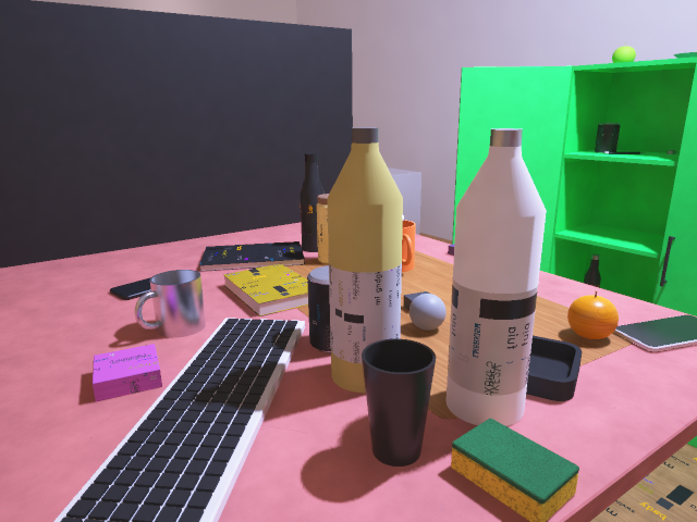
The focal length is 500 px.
Q1. Is the mug at (174, 303) less than 1.5 m out from the lens?
A: No
B: Yes
A1. B

Q2. Depth estimate for the book at (268, 288), please.
A: 0.89 m
B: 1.24 m
C: 1.74 m
D: 0.63 m
A2. A

Q3. Say which is nearer to the lens: the box at (125, 372) or the keyboard at (194, 431).
A: the keyboard
B: the box
A3. A

Q4. Checking: how far is the book at (268, 288) from the box at (125, 372)?
A: 0.32 m
B: 0.58 m
A4. A

Q5. Camera-to-point (322, 284) range?
A: 0.67 m
B: 5.88 m
C: 1.38 m
D: 2.85 m
A5. A

Q6. Give the depth of point (222, 233) relative to the camera.
A: 1.37 m
B: 2.45 m
A6. A

